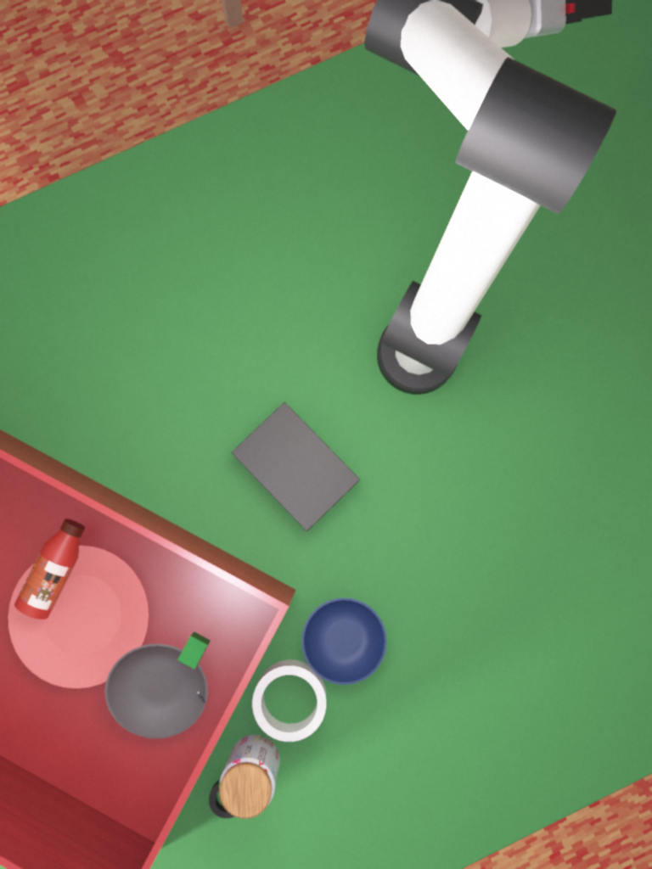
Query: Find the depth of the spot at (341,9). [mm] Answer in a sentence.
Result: In this image, the depth of the spot at (341,9) is roughly 2077 millimeters.
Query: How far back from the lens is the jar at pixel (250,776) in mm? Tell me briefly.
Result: The depth of the jar at pixel (250,776) is 989 millimeters.
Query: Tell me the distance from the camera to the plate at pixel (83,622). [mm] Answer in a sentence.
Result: The camera sees the plate at pixel (83,622) at a depth of 1135 millimeters.
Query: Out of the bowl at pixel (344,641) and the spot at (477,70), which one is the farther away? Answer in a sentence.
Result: Ranking the bowl at pixel (344,641) and the spot at (477,70) by depth, the farther comes out as the bowl at pixel (344,641).
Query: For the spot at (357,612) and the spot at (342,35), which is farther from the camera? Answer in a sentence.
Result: Comparing the spot at (342,35) and the spot at (357,612), the more distant object is the spot at (342,35).
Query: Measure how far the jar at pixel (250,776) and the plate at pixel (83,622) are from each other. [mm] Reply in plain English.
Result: Straight-line distance, the jar at pixel (250,776) to the plate at pixel (83,622): 326 millimeters.
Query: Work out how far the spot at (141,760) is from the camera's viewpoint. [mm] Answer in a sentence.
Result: In this image, the depth of the spot at (141,760) is roughly 1119 millimeters.
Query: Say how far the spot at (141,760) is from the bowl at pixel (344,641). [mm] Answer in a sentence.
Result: From the spot at (141,760) to the bowl at pixel (344,641) it is 325 millimeters.
